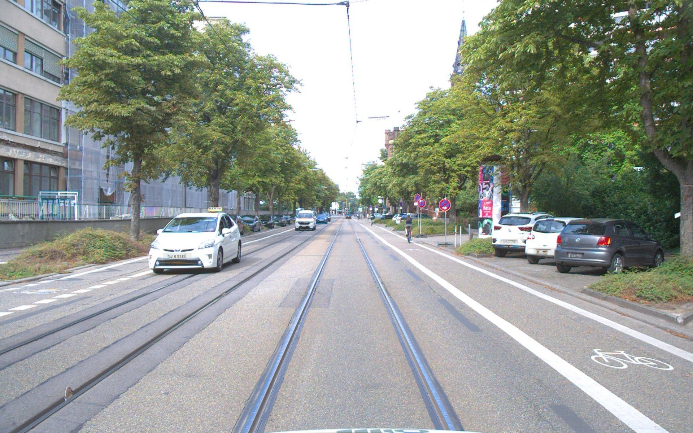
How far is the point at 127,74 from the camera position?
21.5m

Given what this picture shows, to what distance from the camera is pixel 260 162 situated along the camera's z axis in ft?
153

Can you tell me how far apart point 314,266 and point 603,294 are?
8482 mm

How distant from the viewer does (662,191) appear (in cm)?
2090

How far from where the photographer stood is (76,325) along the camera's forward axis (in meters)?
7.92

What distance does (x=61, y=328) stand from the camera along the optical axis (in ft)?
25.5

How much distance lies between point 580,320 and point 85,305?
796 centimetres

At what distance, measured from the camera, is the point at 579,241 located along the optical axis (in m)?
15.4

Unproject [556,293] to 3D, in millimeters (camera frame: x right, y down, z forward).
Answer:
(4230, 1586, 12080)

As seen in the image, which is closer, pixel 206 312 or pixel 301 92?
pixel 206 312

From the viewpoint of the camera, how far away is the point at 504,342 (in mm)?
7039

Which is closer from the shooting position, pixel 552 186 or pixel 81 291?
pixel 81 291

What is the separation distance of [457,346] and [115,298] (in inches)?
261

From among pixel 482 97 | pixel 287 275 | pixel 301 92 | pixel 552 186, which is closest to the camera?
pixel 287 275

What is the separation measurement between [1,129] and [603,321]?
146ft

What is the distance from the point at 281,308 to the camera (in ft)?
30.5

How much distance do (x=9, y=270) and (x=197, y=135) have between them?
1860 centimetres

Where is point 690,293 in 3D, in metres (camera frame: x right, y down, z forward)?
(6.42, 1.45, 11.08)

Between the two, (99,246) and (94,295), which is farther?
(99,246)

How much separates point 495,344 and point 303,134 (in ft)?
199

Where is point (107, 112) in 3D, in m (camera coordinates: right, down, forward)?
(-8.92, -3.48, 21.26)

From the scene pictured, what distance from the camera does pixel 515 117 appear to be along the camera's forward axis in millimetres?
25201

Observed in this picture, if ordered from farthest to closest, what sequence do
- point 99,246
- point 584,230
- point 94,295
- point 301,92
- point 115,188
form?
point 115,188 > point 301,92 > point 99,246 > point 584,230 > point 94,295
